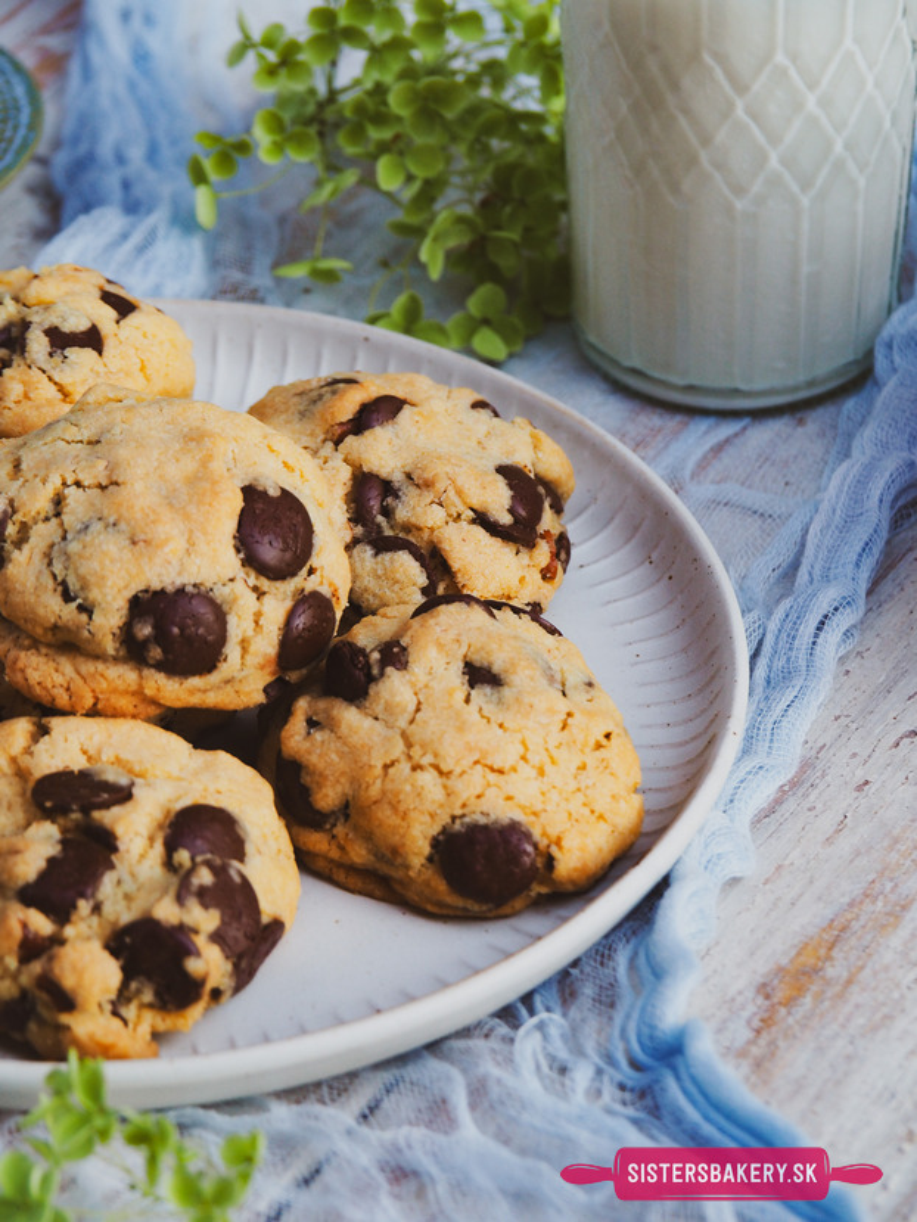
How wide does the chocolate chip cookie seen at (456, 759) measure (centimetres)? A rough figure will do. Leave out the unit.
7

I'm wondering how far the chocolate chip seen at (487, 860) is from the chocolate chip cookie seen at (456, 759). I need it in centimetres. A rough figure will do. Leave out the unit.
2

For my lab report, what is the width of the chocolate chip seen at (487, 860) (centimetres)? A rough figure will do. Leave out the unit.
2

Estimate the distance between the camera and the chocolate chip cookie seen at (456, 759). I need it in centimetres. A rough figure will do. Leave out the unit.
37

